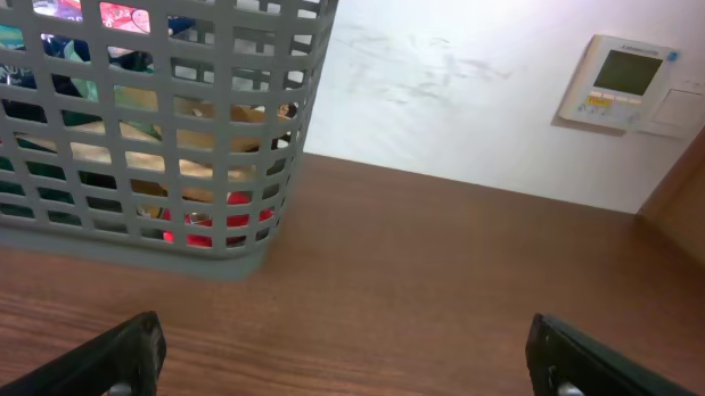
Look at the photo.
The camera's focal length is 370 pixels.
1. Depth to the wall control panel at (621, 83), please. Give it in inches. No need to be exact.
Looks like 21in.
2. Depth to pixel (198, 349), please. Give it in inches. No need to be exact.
Looks like 11in.
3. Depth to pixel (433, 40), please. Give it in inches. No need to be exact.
Looks like 21in.
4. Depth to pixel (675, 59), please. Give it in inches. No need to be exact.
Looks like 21in.
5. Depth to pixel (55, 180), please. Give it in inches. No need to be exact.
Looks like 10in.
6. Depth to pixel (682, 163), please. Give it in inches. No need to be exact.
Looks like 24in.
